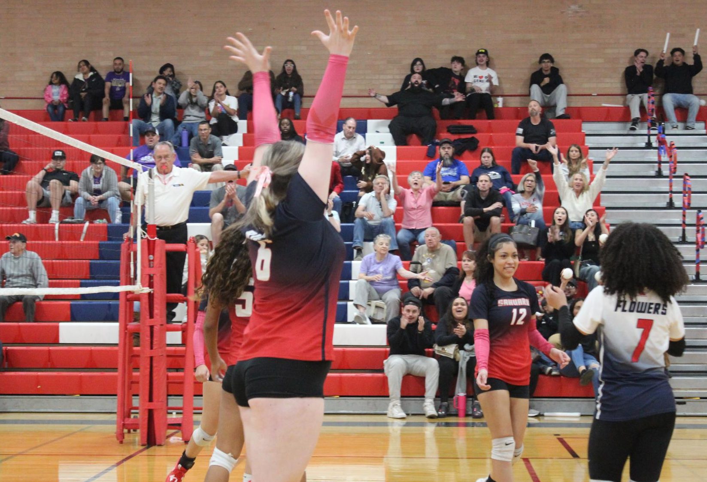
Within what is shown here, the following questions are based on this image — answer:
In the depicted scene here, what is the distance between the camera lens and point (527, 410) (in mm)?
5406

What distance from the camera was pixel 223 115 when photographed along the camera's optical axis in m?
14.8

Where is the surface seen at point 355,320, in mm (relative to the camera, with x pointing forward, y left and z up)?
(10938, -24, -1120)

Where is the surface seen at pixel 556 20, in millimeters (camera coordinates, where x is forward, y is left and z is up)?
(16875, -4396, 4777)

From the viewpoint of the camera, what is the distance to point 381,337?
35.3 ft

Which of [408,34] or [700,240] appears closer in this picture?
[700,240]

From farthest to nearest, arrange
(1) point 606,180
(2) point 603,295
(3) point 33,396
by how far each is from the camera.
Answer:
(1) point 606,180 → (3) point 33,396 → (2) point 603,295

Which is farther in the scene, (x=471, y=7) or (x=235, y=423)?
(x=471, y=7)

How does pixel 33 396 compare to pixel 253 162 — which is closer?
pixel 253 162

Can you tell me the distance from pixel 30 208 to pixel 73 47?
392 inches

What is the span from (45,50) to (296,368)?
16.5m

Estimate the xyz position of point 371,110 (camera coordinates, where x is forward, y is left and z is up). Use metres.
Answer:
(16.41, -0.39, 2.76)

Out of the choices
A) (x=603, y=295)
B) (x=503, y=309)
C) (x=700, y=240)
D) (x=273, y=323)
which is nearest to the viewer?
(x=273, y=323)

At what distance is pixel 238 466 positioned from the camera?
757 centimetres

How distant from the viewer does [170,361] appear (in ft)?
34.3

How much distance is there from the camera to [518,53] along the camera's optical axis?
16.8m

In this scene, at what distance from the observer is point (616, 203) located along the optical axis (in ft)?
45.6

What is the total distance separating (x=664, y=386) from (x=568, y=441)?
15.6 feet

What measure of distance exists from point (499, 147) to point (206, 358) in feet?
27.4

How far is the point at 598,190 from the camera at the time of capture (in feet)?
41.2

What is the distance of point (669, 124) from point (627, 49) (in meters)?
2.08

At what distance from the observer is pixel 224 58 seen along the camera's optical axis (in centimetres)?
1716

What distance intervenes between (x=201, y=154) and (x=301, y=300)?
11.3m
